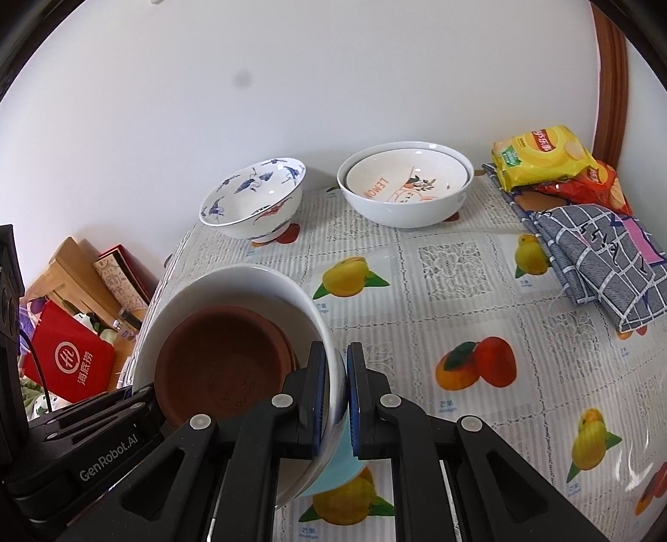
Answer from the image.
Q1. Is the camera more than 9 cm away from point (167, 309)? True or false?
A1. True.

Q2. how far behind point (492, 213), depth-wise, is point (234, 153)? (Unit: cm) Just the number.
A2. 9.6

Q3. Report the depth value at point (368, 185). (Unit: cm) Just the number.
A3. 40.3

Q4. How far is point (492, 213) located from point (167, 309)? (Unit: cm) Just the number.
A4. 40.8

Q5. Distance of point (518, 96) from the lens? (Unit: cm) Just the number.
A5. 31.4

Q6. Depth comparison between point (348, 259) and point (268, 287): which is farther?
A6. point (348, 259)

Q7. Distance, point (348, 259) to point (368, 185)? (Unit: cm) Just the number.
A7. 14.3

